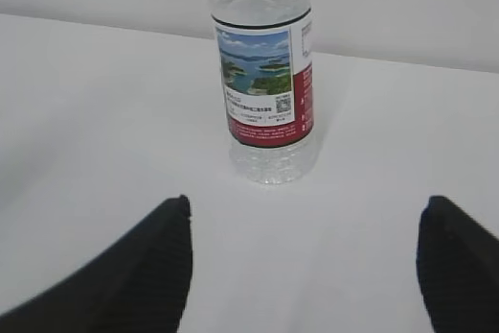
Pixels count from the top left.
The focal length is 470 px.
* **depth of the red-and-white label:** 288 mm
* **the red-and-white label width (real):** 58 mm
